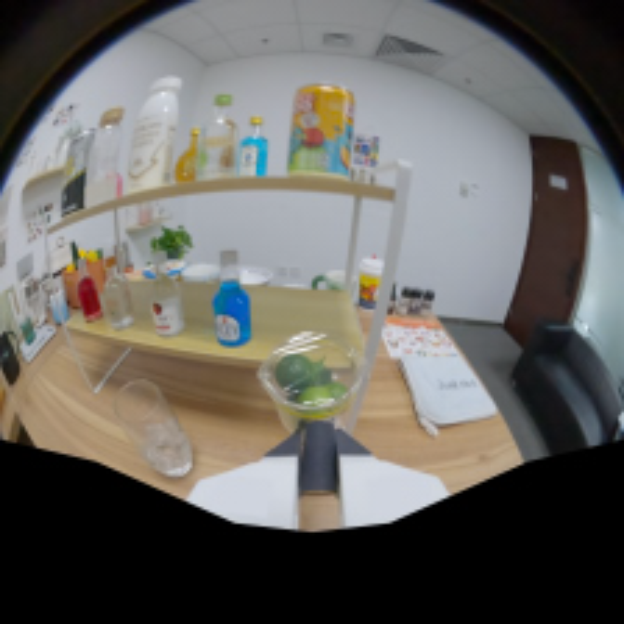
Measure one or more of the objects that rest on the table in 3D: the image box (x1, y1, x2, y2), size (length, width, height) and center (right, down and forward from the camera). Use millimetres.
clear drinking glass: [114, 379, 192, 476], [67, 65, 135], [-181, 150, 214] mm

